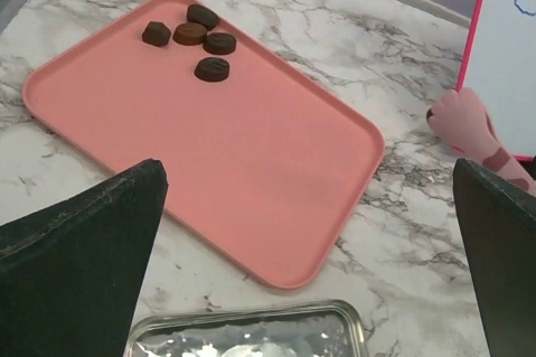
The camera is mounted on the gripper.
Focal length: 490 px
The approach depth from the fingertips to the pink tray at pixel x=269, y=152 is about 19.6 centimeters.
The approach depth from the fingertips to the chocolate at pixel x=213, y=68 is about 27.4 centimeters.
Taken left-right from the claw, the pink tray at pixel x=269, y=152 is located 5.3 centimeters to the left.
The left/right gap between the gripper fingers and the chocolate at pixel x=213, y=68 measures 11.3 centimeters to the left.
